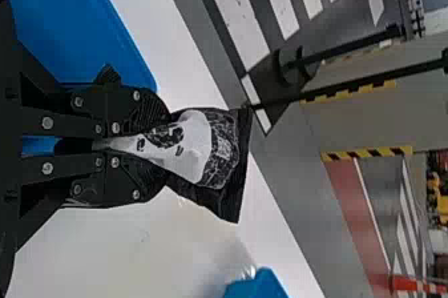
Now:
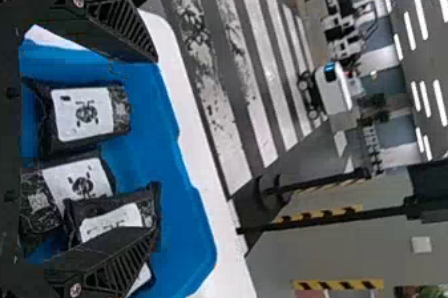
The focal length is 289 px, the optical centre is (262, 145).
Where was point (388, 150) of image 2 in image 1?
[435, 13]
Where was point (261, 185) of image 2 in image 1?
[281, 59]
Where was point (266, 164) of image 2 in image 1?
[286, 36]
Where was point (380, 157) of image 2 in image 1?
[424, 23]
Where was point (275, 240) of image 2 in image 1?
[302, 112]
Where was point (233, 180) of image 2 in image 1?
[248, 55]
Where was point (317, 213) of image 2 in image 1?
[343, 84]
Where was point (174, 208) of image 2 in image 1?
[84, 27]
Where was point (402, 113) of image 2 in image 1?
out of view
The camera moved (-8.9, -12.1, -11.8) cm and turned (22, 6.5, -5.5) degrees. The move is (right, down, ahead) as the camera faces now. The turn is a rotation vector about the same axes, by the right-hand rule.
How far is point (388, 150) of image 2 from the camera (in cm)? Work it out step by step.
Same point in image 1: (435, 13)
Lens distortion: small
Without the rotation = (435, 13) rotated by (-22, -6.5, 5.5) degrees = (387, 149)
Disparity in x = 387 - 388 = -1 px, too small to triangulate
Estimated depth ≈ 1154.9 cm
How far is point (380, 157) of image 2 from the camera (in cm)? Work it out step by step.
Same point in image 1: (424, 23)
Lens distortion: small
Without the rotation = (424, 23) rotated by (-22, -6.5, 5.5) degrees = (378, 156)
Disparity in x = 378 - 380 = -2 px, too small to triangulate
Estimated depth ≈ 1168.5 cm
